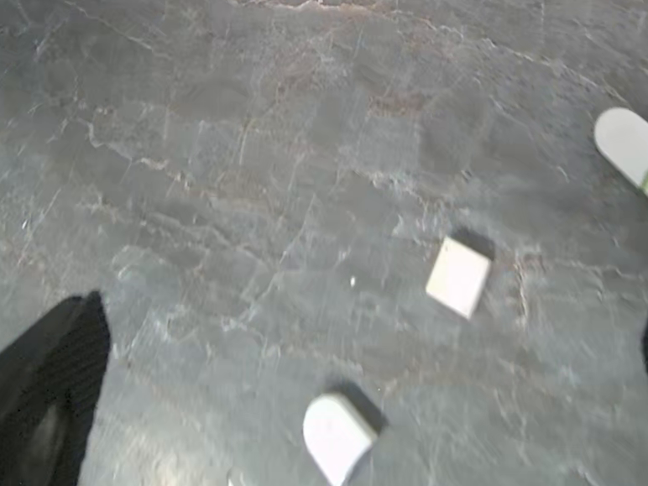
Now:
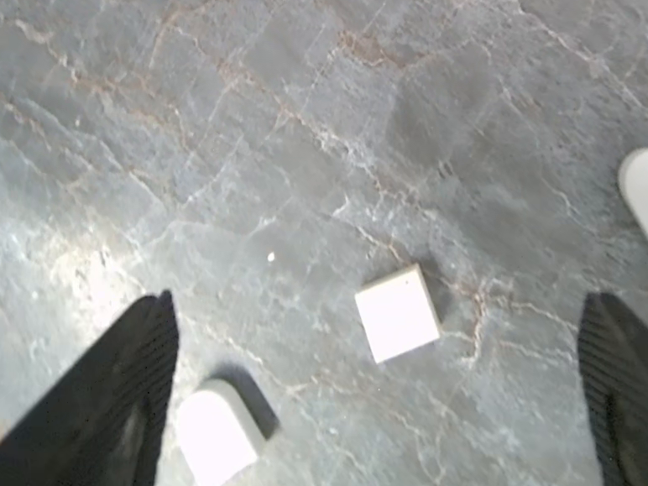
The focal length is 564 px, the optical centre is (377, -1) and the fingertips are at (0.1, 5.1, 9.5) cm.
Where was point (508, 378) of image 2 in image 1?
[555, 326]
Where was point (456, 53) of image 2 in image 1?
[455, 88]
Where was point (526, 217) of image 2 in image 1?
[536, 193]
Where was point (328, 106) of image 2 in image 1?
[372, 153]
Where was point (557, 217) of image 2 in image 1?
[560, 186]
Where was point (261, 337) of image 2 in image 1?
[357, 347]
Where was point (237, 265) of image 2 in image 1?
[329, 295]
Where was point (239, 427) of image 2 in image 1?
[354, 428]
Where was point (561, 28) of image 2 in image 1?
[524, 48]
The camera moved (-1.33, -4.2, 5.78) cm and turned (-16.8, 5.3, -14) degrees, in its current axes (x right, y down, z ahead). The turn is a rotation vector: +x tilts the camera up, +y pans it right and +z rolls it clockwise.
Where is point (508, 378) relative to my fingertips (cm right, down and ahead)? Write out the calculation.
Match in image 1: (555, 326)
Lens distortion: small
Corrected for the turn = (555, 326) rotated by (16.8, -5.3, 14) degrees = (428, 152)
Disparity in y = 152 − 378 = -226 px
Pixels from centre = 152 − (-1) = 153 px
Depth = (focal length × move down − pixels from centre × move ahead) ÷ disparity = (564 × (-4.2) − 153 × 5.78) ÷ (-226) = (-2368.8 − 884.34) ÷ (-226) = -3253.14 ÷ (-226) = 14.4 cm
Right of the camera ≈ 3.4 cm
Down from the camera ≈ 9.0 cm
Offset = (right, down, depth) − fingertips = (3.4, 9.0, 14.4) − (0.1, 5.1, 9.5) = (3.3, 3.9, 4.9) cm
Would the fingertips close on that exact spot? no
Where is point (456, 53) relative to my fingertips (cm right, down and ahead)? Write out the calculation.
Match in image 1: (455, 88)
Lens distortion: small
Corrected for the turn = (455, 88) rotated by (16.8, -5.3, 14) degrees = (399, -67)
Disparity in y = -67 − 53 = -120 px
Pixels from centre = -67 − (-1) = -66 px
Depth = (focal length × move down − pixels from centre × move ahead) ÷ disparity = (564 × (-4.2) − (-66) × 5.78) ÷ (-120) = (-2368.8 − (-381.48)) ÷ (-120) = -1987.32 ÷ (-120) = 16.6 cm
Right of the camera = (x − centre x) × depth ÷ focal length = (456 − 377) × 16.6 ÷ 564 = 2.3 cm
Down from the camera = (y − centre y) × depth ÷ focal length = (53 − (-1)) × 16.6 ÷ 564 = 1.6 cm
Offset = (right, down, depth) − fingertips = (2.3, 1.6, 16.6) − (0.1, 5.1, 9.5) = (2.2, -3.5, 7.1) cm
Would the fingertips close on that exact spot? no
